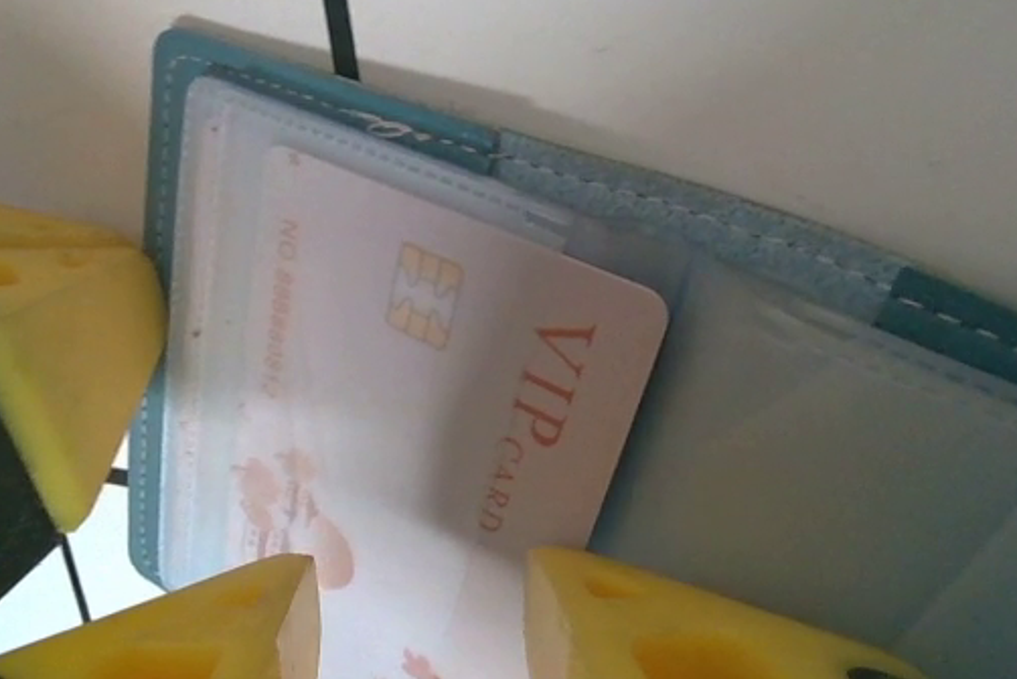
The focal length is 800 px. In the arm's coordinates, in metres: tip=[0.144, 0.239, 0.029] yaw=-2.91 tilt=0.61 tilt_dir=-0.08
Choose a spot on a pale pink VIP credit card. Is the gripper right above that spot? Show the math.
Pale pink VIP credit card: at (454, 392)
Going straight down, the gripper lands at: (468, 546)
Offset right in the picture ≈ -0.004 m
Offset up in the picture ≈ 0.019 m
Picture right, in the arm's axes = (cos(yaw), sin(yaw)) = (cos(-2.91), sin(-2.91)) = (-0.973, -0.230)
Picture up, in the arm's axes = (-sin(yaw), cos(yaw)) = (0.230, -0.973)
Move = offset right × picture right + offset up × picture up = -0.004 × (-0.973, -0.230) + 0.019 × (0.230, -0.973) = (0.008, -0.018) m
Goal = tip + move = (0.144, 0.239) + (0.008, -0.018) = (0.152, 0.221) m
Length of the move = √(0.008² + (-0.018)²) = 0.01970 m
Lined up (within 0.02 m)? 0.01970 < 0.02, so yes
